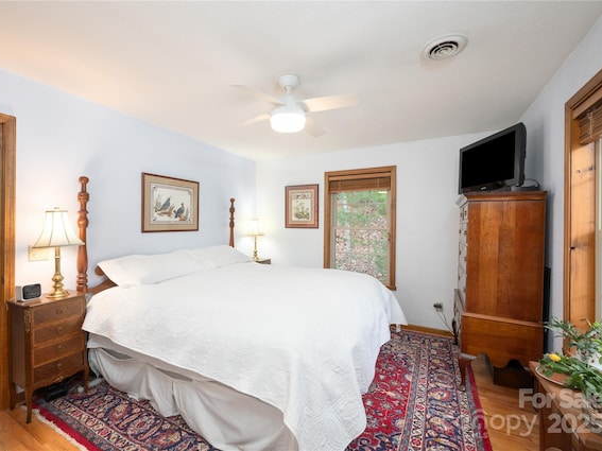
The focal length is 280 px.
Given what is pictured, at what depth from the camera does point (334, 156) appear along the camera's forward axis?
4141 millimetres

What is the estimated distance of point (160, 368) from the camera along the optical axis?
6.26ft

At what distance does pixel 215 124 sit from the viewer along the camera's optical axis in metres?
2.97

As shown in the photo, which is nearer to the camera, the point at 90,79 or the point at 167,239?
the point at 90,79

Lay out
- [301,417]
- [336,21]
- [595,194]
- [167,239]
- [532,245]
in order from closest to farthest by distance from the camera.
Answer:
[301,417], [336,21], [595,194], [532,245], [167,239]

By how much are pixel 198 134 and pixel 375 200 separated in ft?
8.27

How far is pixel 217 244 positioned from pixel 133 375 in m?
2.04

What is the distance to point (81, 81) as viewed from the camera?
6.74 feet

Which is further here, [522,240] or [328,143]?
[328,143]

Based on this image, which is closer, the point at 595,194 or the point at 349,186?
the point at 595,194

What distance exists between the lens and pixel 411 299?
370 centimetres

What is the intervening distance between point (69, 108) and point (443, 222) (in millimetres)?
4035

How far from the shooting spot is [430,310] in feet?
11.8

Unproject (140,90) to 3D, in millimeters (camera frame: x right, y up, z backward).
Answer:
(-1314, 1101, -2215)

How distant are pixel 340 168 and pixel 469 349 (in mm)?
2702

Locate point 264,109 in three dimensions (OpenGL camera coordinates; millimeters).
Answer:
(-345, 1084, -2594)

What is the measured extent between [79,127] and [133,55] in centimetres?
107

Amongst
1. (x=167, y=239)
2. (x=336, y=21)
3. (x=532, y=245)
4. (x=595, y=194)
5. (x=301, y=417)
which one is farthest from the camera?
(x=167, y=239)

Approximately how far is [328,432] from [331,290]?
40.1 inches

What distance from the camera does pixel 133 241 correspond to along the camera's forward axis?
2822 millimetres

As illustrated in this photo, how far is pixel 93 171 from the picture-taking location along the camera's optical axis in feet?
8.09

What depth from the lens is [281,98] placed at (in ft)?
6.43

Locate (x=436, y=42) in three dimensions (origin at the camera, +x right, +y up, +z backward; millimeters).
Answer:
(787, 1064, -1662)
